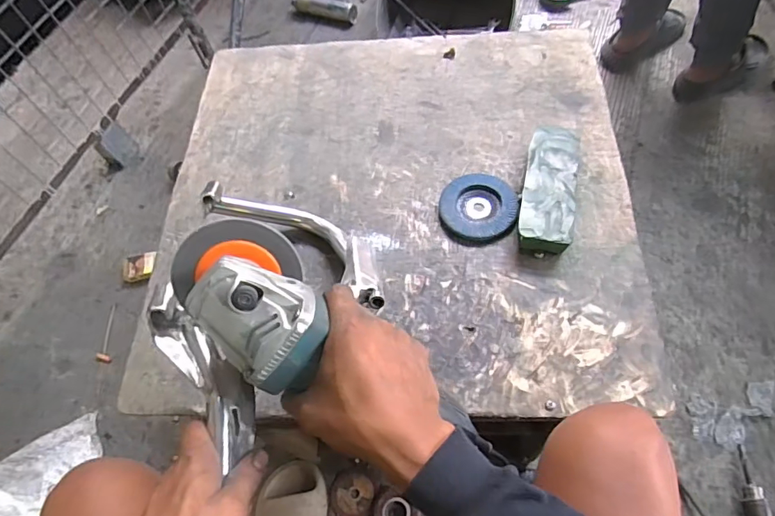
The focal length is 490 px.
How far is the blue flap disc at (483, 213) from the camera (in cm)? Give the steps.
Edges: (437, 209), (518, 209)
Actual size ≈ 10.1 cm
Apparent size = 518 − 437 = 81 px
Distance from the camera = focal length × actual size / apparent size = 490 × 10.1 / 81 = 61.1 cm
